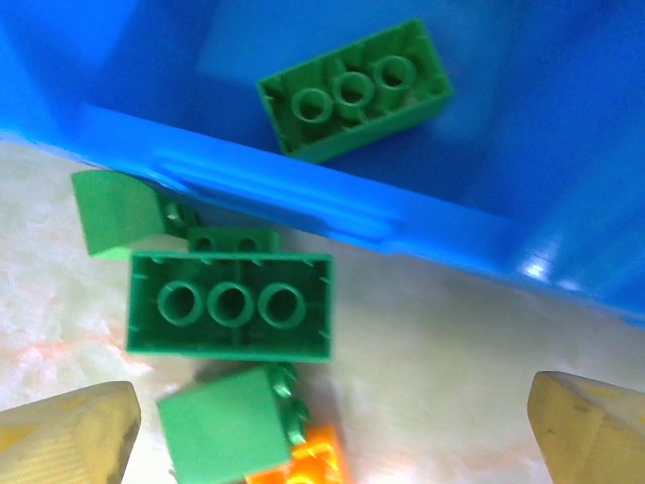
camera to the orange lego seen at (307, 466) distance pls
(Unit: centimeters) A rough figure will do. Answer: 13
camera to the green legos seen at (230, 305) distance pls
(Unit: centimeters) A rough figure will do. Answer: 13
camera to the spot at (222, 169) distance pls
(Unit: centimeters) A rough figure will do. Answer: 11
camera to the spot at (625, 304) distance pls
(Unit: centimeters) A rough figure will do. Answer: 10
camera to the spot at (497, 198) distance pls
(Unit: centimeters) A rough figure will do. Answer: 13
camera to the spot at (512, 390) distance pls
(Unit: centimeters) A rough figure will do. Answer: 15
